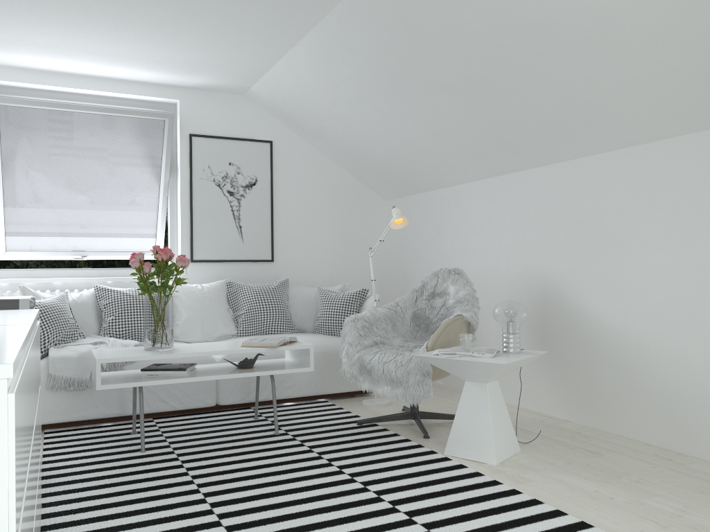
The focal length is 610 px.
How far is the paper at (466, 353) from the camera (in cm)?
316.5
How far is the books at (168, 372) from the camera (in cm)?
352.3
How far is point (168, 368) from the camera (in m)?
3.52
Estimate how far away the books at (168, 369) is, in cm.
352.4
